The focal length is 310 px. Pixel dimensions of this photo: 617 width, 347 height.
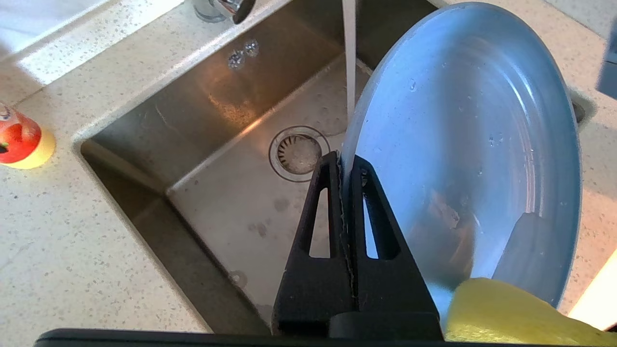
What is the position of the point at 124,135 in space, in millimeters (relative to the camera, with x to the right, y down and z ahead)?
(-251, -55, 424)

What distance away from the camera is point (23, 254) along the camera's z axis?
324 millimetres

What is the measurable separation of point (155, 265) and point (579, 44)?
0.609 m

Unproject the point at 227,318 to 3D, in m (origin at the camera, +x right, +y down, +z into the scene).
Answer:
(-0.099, 0.172, 0.376)

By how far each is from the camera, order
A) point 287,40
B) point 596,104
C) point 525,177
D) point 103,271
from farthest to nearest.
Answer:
point 287,40 → point 596,104 → point 103,271 → point 525,177

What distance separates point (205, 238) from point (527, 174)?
478 millimetres

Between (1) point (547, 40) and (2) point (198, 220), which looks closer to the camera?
(1) point (547, 40)

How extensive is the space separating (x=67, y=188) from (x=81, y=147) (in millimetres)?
58

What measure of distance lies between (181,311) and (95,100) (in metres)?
0.282

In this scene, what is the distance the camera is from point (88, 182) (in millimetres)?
354

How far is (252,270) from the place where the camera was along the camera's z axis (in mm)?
528

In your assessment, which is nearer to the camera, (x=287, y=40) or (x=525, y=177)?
(x=525, y=177)

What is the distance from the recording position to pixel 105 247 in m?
0.328

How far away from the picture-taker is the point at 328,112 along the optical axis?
636mm

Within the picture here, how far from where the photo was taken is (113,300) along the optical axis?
12.16 inches

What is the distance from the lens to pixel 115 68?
1.345 feet

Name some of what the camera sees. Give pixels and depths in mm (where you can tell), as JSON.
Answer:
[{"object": "plate", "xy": [462, 121]}, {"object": "sink", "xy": [217, 193], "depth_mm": 577}, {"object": "strainer drain", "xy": [299, 153], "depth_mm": 606}]

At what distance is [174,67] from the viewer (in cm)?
41.3
